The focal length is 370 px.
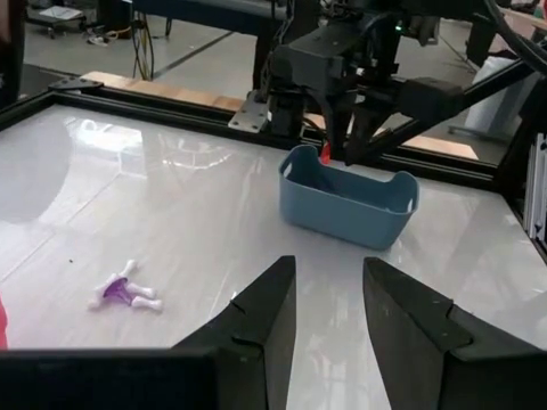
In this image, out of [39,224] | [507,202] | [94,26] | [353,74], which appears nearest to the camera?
[353,74]

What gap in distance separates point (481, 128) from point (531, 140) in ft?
9.754

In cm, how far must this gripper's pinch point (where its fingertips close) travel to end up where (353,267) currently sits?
28.1

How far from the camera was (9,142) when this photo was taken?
1.595 feet

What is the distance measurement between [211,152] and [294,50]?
26.7 centimetres

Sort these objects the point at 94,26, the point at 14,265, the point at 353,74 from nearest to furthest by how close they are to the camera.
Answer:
1. the point at 353,74
2. the point at 14,265
3. the point at 94,26

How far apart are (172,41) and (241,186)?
148.37 inches

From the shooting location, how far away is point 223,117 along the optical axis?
61.8 cm

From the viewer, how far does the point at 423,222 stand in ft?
1.516

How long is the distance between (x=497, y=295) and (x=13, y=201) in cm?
51.5

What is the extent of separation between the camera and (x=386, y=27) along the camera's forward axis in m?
0.302

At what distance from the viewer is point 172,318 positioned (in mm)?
304

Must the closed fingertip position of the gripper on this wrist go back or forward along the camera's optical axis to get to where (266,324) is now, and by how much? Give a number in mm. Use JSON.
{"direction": "back", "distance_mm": 43}

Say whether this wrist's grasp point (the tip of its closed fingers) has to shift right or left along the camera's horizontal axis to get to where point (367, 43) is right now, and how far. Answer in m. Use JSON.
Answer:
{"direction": "right", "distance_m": 0.060}

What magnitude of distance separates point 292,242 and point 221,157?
0.192m

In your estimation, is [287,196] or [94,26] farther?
[94,26]

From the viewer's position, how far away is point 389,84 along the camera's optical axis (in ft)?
1.053

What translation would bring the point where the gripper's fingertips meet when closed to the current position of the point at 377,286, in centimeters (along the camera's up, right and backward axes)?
(0.0, 0.8, 2.1)

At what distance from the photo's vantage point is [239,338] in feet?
0.199

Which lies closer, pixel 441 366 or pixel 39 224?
pixel 441 366

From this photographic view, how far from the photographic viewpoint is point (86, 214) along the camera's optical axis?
0.395m

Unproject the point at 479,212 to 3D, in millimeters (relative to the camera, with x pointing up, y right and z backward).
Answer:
(-10, 289, -498)

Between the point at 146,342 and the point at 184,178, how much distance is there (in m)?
0.234

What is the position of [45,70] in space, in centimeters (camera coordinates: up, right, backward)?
(103.5, -174.8, -293.0)

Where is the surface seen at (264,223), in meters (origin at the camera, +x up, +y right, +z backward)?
(-0.021, -0.009, -0.419)

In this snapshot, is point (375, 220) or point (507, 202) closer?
point (375, 220)

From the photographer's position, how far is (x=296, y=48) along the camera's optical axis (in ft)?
0.971
